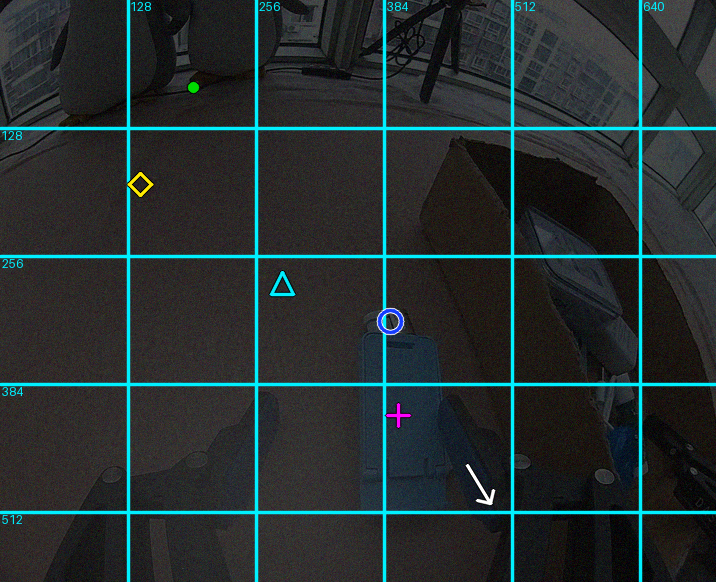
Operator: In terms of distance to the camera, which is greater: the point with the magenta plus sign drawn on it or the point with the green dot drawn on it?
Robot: point with the green dot drawn on it
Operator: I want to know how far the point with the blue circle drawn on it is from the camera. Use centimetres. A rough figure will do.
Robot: 15
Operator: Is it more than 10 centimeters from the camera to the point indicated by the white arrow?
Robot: no
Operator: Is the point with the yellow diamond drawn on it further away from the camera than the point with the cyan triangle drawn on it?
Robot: yes
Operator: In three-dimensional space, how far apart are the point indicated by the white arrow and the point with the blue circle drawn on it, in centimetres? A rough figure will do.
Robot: 10
